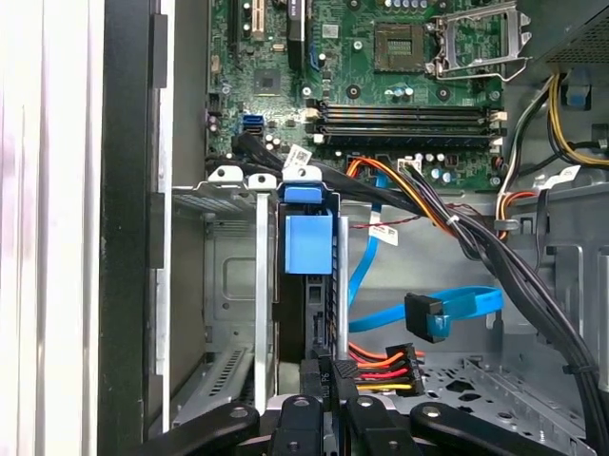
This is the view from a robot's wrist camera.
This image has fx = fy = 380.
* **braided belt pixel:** not in frame
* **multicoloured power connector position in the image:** [381, 365]
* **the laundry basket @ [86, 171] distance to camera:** not found
